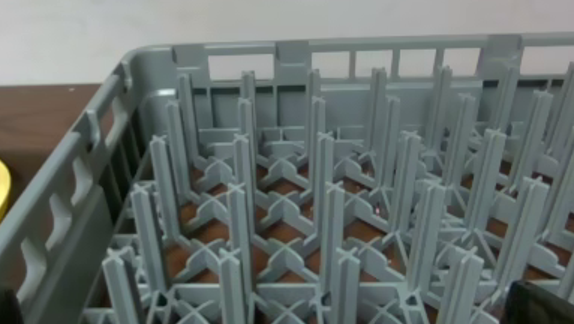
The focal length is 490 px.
Q: How far away from the viewer does the spot at x=161, y=186 sit?
A) 562 mm B) 932 mm C) 339 mm
A: C)
Q: Relative to the camera, is the spot at x=156, y=288 farther off than the spot at x=114, y=69?
A) Yes B) No
A: B)
Q: Measure the straight-line distance from the spot at x=161, y=186 to the spot at x=360, y=248.
A) 143 mm B) 68 mm
A: A)
Q: The spot at x=522, y=305 — depth?
A) 52 mm B) 91 mm C) 18 mm D) 30 mm
A: B)
